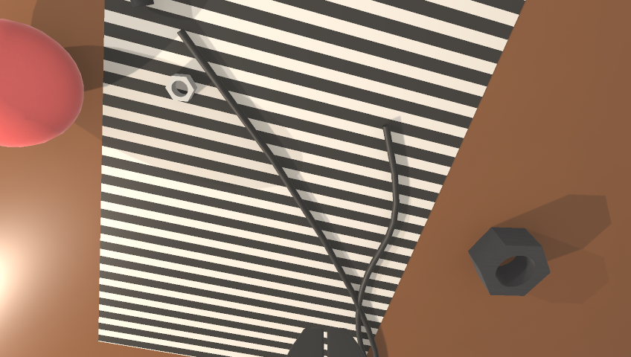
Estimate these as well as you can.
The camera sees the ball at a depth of 6.1 inches.
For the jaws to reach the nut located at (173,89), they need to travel 3.1 inches to the left, 2.0 inches up and 4.4 inches forward.
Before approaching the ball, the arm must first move 4.8 inches to the left and 2.5 inches up.
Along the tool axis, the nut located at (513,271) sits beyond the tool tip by 4.1 inches.
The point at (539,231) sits 7.4 inches from the gripper's fingertips.
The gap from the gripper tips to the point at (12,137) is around 6.1 inches.
